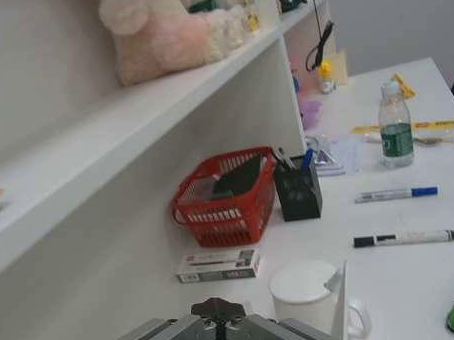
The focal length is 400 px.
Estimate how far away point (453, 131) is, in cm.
90.2
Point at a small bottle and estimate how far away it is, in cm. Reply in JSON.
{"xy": [396, 128], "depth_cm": 79.7}
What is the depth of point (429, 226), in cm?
64.0
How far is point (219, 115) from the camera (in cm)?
88.6
